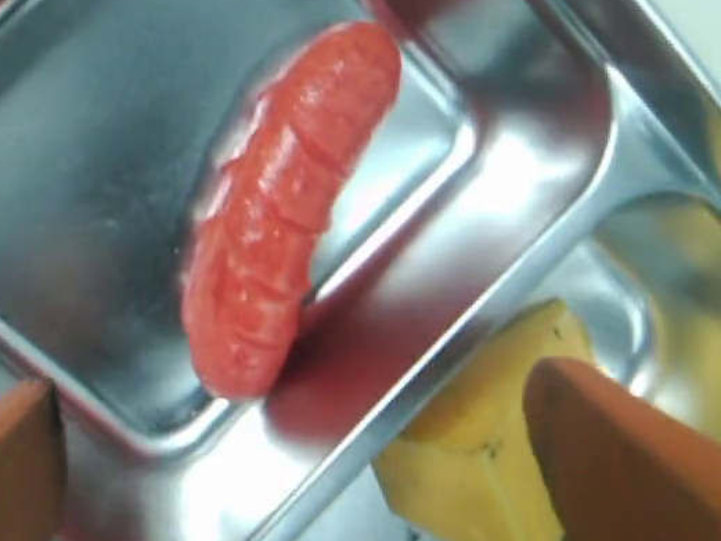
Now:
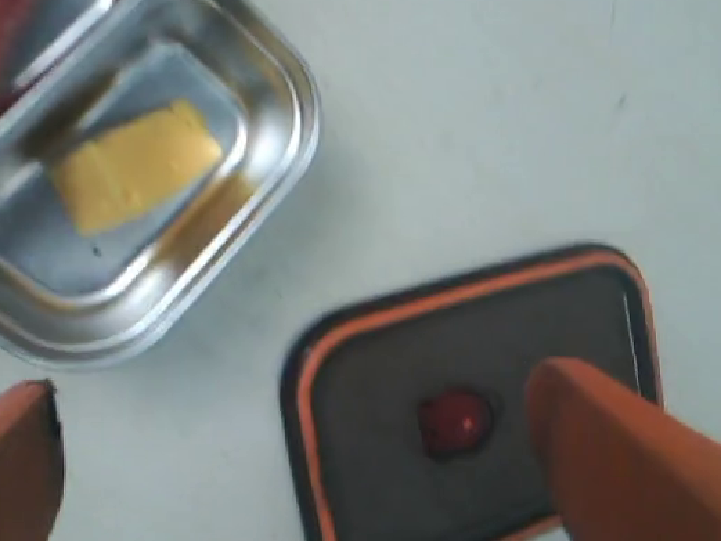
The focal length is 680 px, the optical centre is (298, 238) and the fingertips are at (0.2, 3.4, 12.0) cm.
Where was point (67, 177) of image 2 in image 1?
[397, 457]
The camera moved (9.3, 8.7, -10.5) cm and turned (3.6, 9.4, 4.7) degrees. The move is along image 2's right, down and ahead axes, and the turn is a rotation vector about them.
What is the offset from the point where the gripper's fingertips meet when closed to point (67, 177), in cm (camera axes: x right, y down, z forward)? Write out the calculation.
Same point in image 1: (397, 457)
Lens distortion: small
Corrected for the turn = (397, 457) rotated by (-3.6, -9.4, -4.7) degrees = (305, 498)
Shift in y = 498 − 177 = 321 px
Pixels from centre = 498 − 238 = 260 px
Depth = (focal length × move down − pixels from centre × move ahead) ÷ shift = (680 × 8.7 − 260 × (-10.5)) ÷ 321 = (5916 − (-2730)) ÷ 321 = 8646 ÷ 321 = 26.9 cm
Right of the camera = (x − centre x) × depth ÷ focal length = (67 − 298) × 26.9 ÷ 680 = -9.1 cm
Down from the camera = (y − centre y) × depth ÷ focal length = (177 − 238) × 26.9 ÷ 680 = -2.4 cm
From the fingertips = (right, down, depth) − fingertips = (-9.1, -2.4, 26.9) − (0.2, 3.4, 12.0) = (-9.3, -5.8, 14.9) cm
If I closed now, would that point be between the fingertips? no
